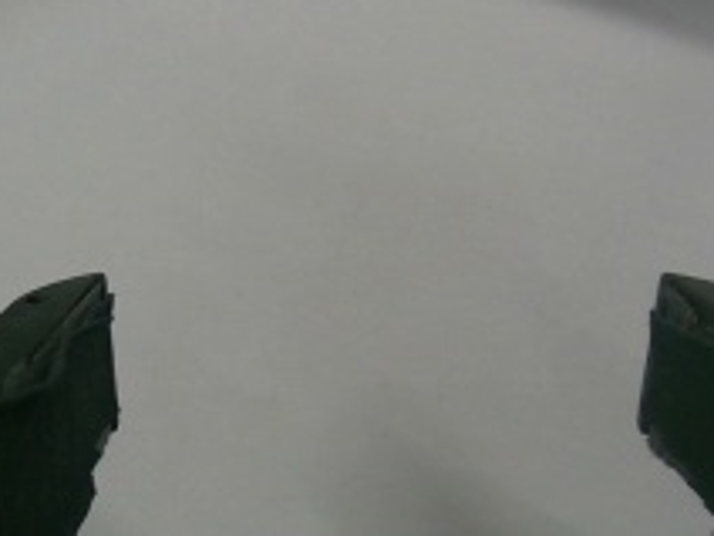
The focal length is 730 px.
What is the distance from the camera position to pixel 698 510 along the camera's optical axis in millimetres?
143

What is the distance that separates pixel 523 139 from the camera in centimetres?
19.6

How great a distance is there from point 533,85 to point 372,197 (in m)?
0.061

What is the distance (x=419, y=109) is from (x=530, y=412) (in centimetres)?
9.0

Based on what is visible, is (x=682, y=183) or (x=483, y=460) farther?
(x=682, y=183)

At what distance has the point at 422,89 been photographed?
0.207 meters

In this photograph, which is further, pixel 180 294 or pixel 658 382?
pixel 180 294

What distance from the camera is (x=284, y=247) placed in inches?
6.93

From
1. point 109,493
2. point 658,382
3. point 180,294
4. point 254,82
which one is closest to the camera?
point 658,382

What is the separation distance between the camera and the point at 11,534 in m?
0.065

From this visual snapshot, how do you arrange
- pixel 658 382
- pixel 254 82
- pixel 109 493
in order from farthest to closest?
pixel 254 82 > pixel 109 493 > pixel 658 382

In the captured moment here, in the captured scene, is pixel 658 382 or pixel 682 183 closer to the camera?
pixel 658 382

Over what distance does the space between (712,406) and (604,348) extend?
3.14 inches

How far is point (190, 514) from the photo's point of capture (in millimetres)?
140

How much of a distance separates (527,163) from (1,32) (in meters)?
0.162

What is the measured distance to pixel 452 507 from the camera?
0.143 meters

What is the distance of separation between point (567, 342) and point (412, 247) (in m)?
0.041

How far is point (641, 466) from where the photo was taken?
5.84 inches

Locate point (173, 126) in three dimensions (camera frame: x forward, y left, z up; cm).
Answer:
(19.8, 5.0, 3.9)

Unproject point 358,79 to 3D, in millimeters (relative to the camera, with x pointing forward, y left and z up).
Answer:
(209, 0, 54)

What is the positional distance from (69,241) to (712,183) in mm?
161

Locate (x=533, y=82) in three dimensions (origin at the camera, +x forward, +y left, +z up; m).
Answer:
(0.208, -0.049, 0.052)

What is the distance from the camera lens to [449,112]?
202 millimetres
